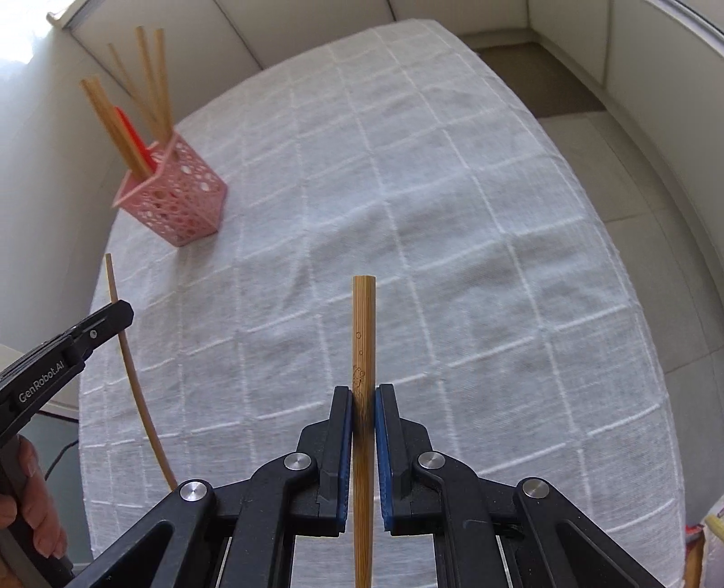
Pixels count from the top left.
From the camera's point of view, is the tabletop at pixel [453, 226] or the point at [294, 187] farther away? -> point at [294, 187]
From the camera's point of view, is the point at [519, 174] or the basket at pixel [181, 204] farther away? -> basket at pixel [181, 204]
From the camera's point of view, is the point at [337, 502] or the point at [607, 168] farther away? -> point at [607, 168]
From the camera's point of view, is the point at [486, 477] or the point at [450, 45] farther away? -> point at [450, 45]
